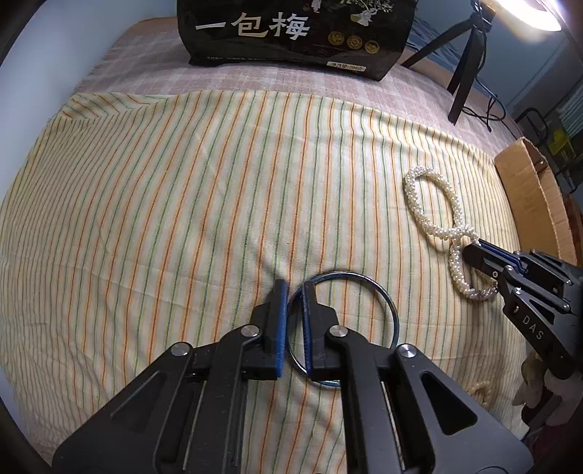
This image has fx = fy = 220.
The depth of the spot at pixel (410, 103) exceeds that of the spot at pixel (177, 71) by 37 mm.
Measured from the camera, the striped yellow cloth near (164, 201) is 125 mm away.
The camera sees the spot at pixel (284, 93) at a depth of 171 mm.
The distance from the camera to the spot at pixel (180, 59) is 181 mm.
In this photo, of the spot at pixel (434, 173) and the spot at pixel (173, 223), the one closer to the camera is the spot at pixel (173, 223).
